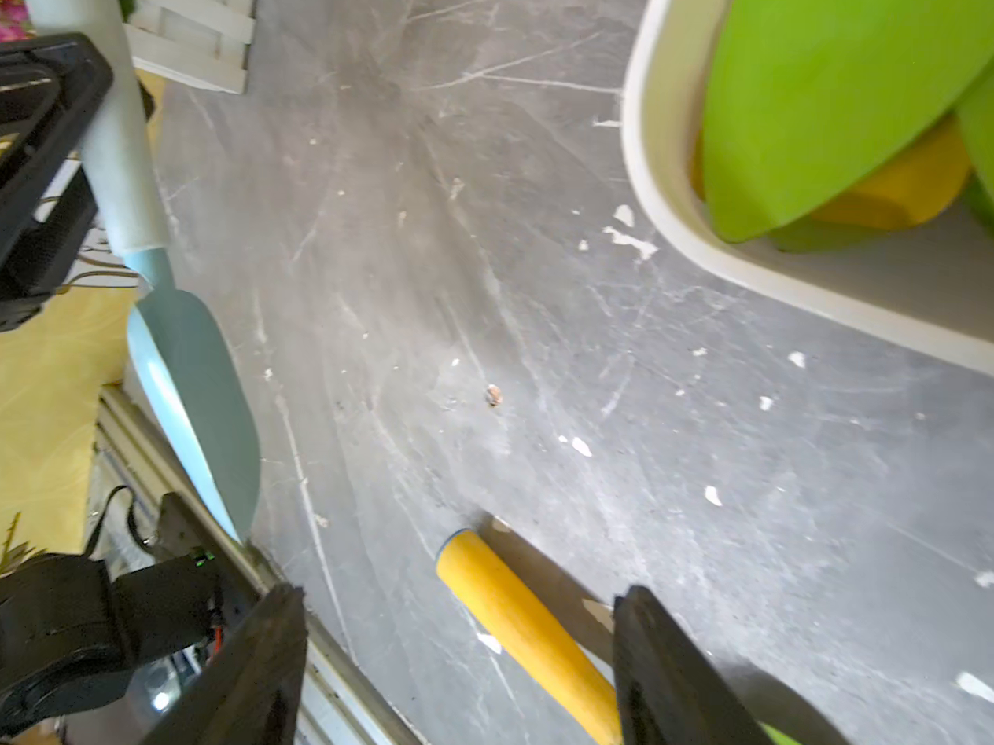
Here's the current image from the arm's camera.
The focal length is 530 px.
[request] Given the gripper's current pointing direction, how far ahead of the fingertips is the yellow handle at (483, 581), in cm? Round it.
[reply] 10 cm.
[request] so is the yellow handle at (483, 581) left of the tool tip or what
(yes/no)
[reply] No.
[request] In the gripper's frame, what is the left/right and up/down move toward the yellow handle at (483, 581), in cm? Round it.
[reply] 1 cm right and 12 cm down.
